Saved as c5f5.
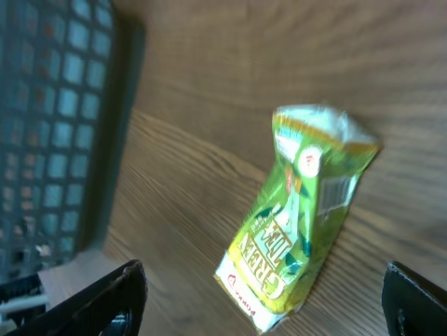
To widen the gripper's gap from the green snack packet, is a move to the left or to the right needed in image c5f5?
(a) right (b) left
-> b
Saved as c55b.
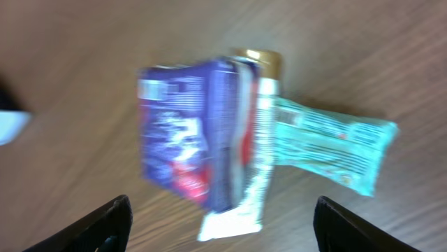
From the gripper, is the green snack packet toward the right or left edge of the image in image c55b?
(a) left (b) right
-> b
